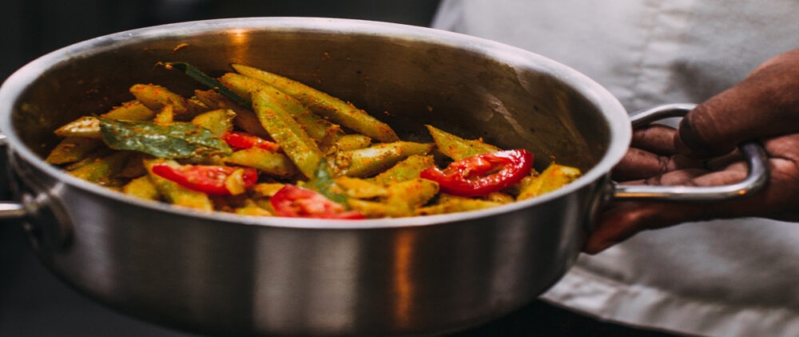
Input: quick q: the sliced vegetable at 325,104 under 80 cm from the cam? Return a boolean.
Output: True
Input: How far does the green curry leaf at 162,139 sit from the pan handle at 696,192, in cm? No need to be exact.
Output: ~21 cm
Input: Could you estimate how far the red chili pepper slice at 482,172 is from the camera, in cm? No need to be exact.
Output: ~45 cm
